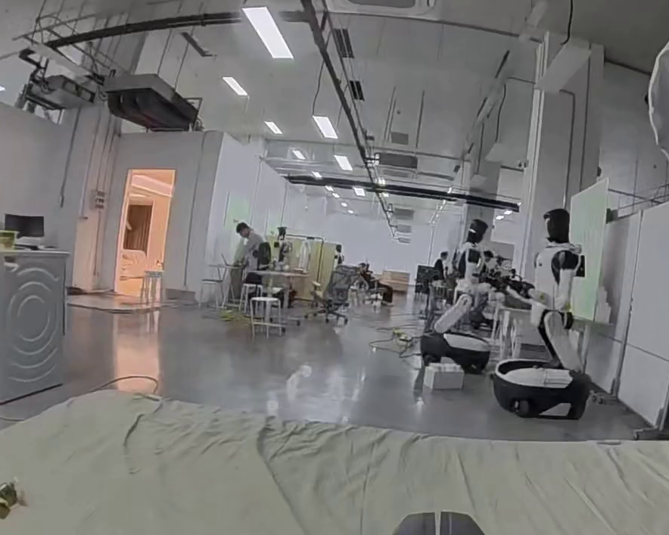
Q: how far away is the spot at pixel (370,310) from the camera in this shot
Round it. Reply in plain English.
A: The spot at pixel (370,310) lies at roughly 7.09 m from the camera.
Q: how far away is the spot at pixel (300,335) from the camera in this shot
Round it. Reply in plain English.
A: The spot at pixel (300,335) lies at roughly 5.56 m from the camera.
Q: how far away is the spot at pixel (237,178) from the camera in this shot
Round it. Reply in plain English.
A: The spot at pixel (237,178) lies at roughly 7.76 m from the camera.
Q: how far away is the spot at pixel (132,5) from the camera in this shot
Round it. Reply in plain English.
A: The spot at pixel (132,5) lies at roughly 6.13 m from the camera.
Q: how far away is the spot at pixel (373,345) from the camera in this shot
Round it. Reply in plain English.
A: The spot at pixel (373,345) lies at roughly 5.21 m from the camera.
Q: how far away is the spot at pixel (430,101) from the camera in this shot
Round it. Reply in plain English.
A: The spot at pixel (430,101) lies at roughly 8.02 m from the camera.
